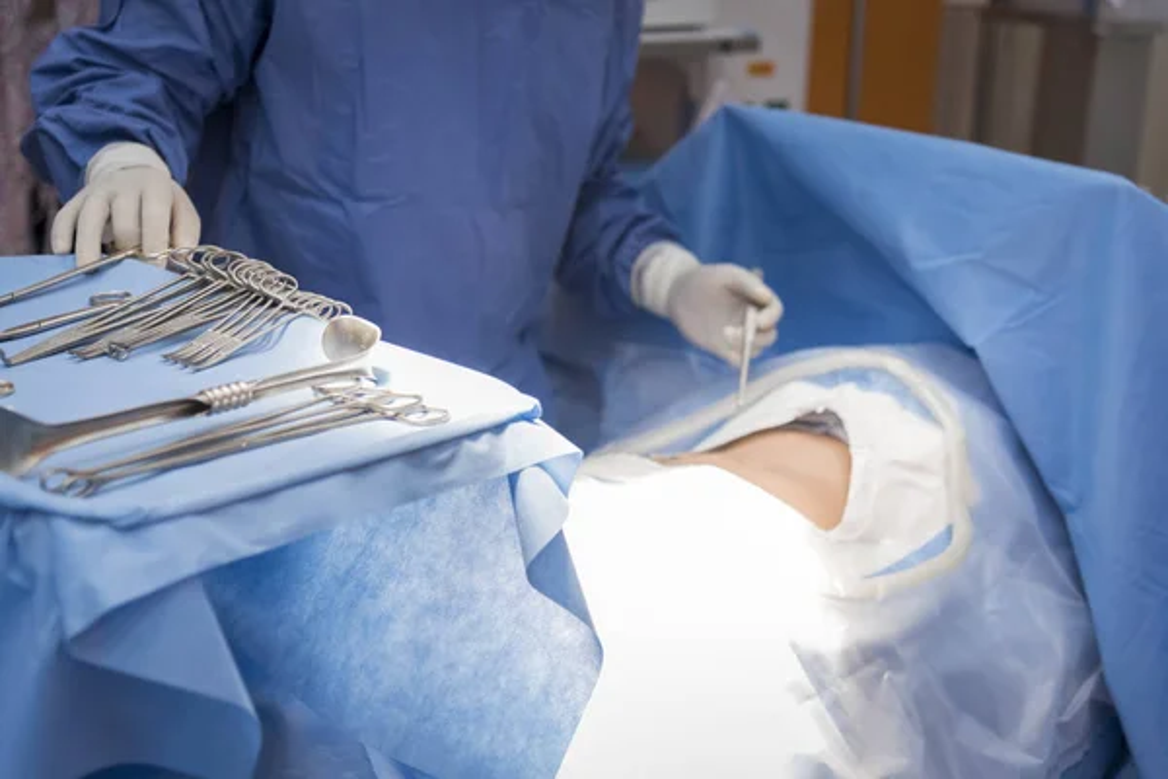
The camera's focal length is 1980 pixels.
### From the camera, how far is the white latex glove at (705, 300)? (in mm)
1840 mm

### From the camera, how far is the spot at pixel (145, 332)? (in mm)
1283 mm

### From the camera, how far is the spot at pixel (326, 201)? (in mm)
1702 mm

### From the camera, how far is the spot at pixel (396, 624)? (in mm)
1196 mm

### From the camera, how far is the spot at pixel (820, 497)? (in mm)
1603 mm

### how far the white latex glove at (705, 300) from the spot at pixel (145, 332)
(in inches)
27 in

